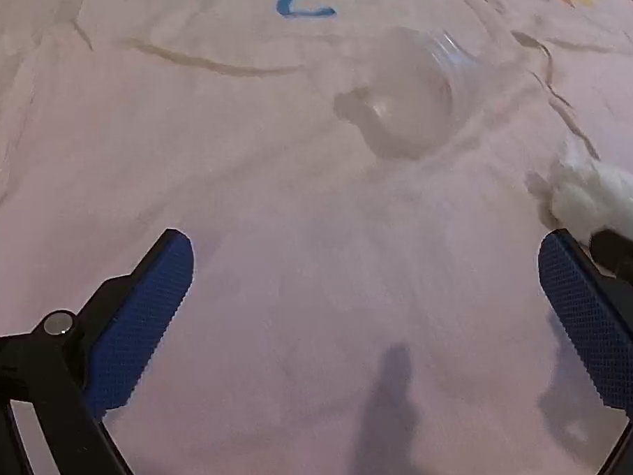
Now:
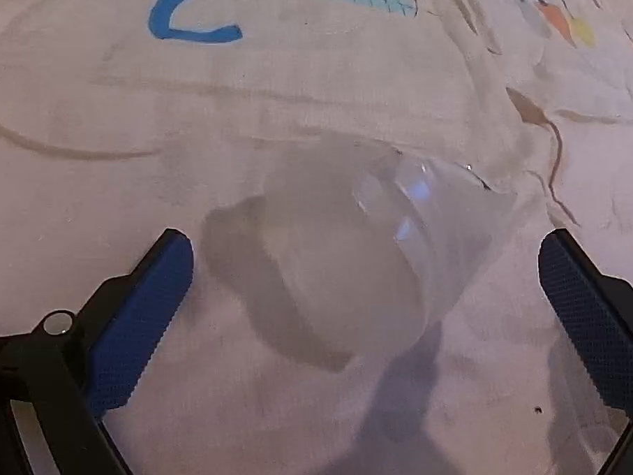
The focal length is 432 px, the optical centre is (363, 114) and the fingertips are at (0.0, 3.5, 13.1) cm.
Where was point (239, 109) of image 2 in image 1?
[343, 46]
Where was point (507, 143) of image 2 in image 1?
[511, 58]
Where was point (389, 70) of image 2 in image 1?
[429, 24]
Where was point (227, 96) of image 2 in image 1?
[334, 40]
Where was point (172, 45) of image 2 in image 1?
[295, 19]
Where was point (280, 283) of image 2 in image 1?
[378, 122]
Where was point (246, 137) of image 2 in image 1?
[349, 58]
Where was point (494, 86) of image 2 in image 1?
[501, 30]
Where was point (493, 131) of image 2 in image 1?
[500, 52]
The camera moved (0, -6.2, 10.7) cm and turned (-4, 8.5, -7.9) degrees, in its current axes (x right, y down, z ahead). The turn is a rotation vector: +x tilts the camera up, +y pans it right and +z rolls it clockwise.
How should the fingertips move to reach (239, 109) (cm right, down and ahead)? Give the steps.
Same point in image 1: (343, 46)
Lens distortion: small
With the camera's turn undone = (343, 46) rotated by (4, -8.5, 7.9) degrees = (289, 7)
Shift in y = 7 - 109 = -102 px
Pixels from centre = 7 - 114 = -107 px
Depth = (focal length * move down - pixels from centre * move ahead) / shift = (432 * (-6.2) - (-107) * 10.7) / (-102) = (-2678.4 - (-1144.9)) / (-102) = -1533.5 / (-102) = 15.0 cm
Right of the camera ~ -4.5 cm
Down from the camera ~ -0.2 cm
From the fingertips = (right, down, depth) - fingertips = (-4.5, -0.2, 15.0) - (0.0, 3.5, 13.1) = (-4.5, -3.7, 1.9) cm
Is that point where the fingertips would close? no
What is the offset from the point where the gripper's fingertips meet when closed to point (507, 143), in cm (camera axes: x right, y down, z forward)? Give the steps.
Same point in image 1: (511, 58)
Lens distortion: small
With the camera's turn undone = (511, 58) rotated by (4, -8.5, 7.9) degrees = (452, 46)
Shift in y = 46 - 143 = -97 px
Pixels from centre = 46 - 114 = -68 px
Depth = (focal length * move down - pixels from centre * move ahead) / shift = (432 * (-6.2) - (-68) * 10.7) / (-97) = (-2678.4 - (-727.6)) / (-97) = -1950.8 / (-97) = 20.1 cm
Right of the camera ~ 7.0 cm
Down from the camera ~ 1.4 cm
From the fingertips = (right, down, depth) - fingertips = (7.0, 1.4, 20.1) - (0.0, 3.5, 13.1) = (7.0, -2.1, 7.0) cm
Is that point where the fingertips would close? no
